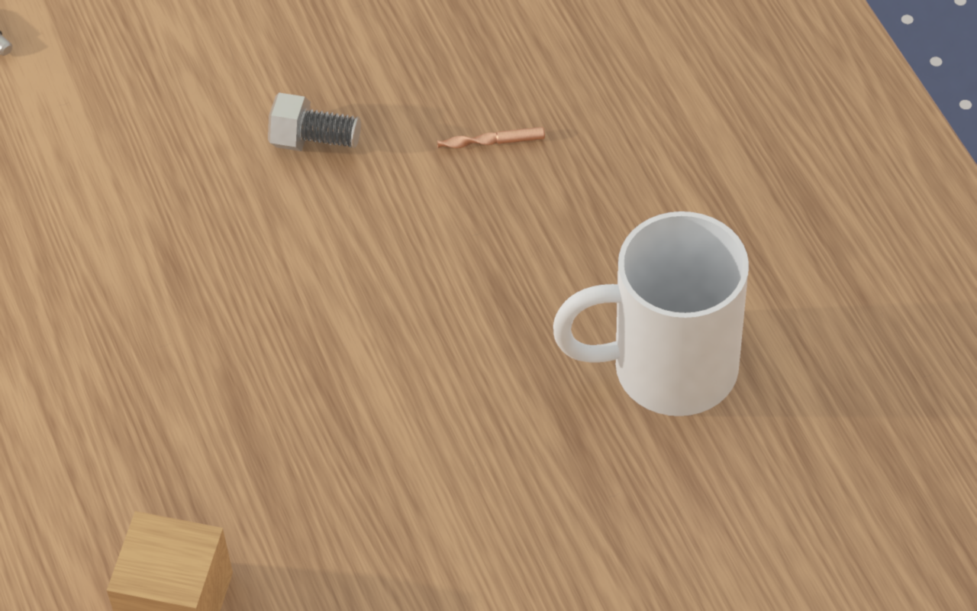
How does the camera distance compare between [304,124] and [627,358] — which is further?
[304,124]

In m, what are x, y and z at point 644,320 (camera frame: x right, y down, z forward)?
(0.085, 0.008, 1.389)

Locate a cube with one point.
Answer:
[170,567]

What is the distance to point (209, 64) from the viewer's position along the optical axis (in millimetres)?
1612

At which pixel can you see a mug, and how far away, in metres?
[664,341], 1.396 metres

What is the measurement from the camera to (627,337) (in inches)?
55.87

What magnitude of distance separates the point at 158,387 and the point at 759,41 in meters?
0.440

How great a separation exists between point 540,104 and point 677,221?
0.660ft

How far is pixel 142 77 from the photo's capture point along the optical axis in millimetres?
1608

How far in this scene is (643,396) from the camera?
1.451 m

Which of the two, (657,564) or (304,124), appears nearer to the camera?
(657,564)

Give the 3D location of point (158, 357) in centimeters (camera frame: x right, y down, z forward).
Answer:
(-19.2, 3.0, 148.8)

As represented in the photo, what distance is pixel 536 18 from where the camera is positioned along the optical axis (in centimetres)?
162.6

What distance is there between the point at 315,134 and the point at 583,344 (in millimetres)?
231

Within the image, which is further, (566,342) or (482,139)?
(482,139)

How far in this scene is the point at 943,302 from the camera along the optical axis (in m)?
1.494

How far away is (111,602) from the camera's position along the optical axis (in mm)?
1357

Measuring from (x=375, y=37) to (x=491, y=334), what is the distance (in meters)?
0.240

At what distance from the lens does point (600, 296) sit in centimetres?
140.0
